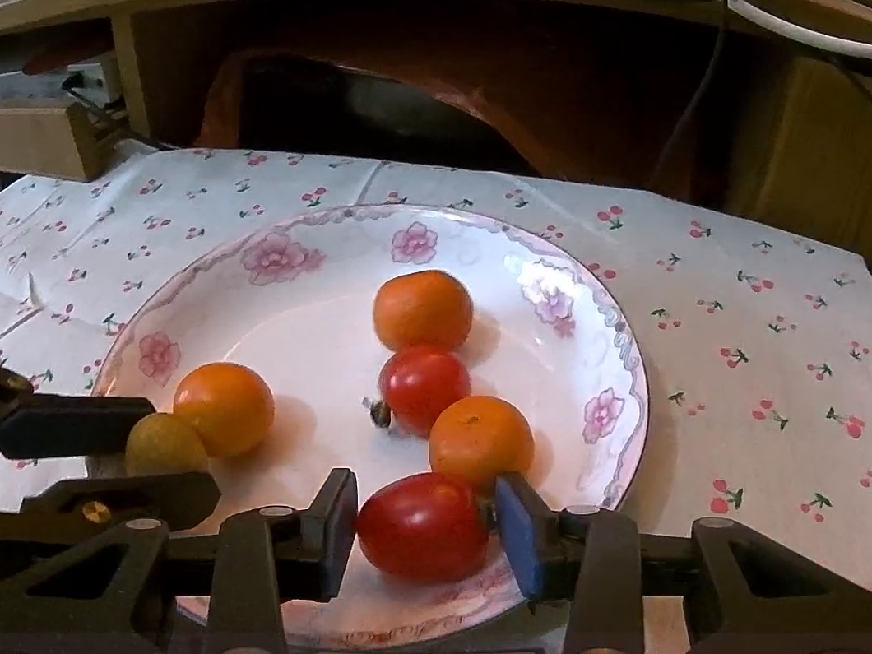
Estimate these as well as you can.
(1) Does the right side of the frame lie nearer to the floral white plate seen at column 280, row 301 than the left side does?
Solution: No
(2) Starting at the middle of the photo, does the path to the floral white plate seen at column 280, row 301 head towards or away from the left border?
Solution: Towards
